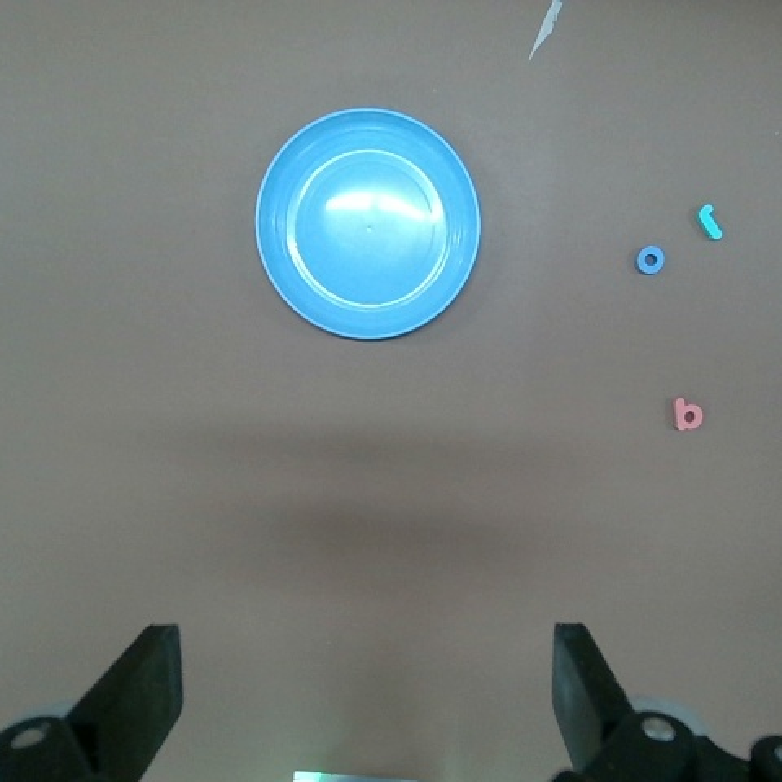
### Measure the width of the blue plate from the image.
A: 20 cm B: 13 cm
A

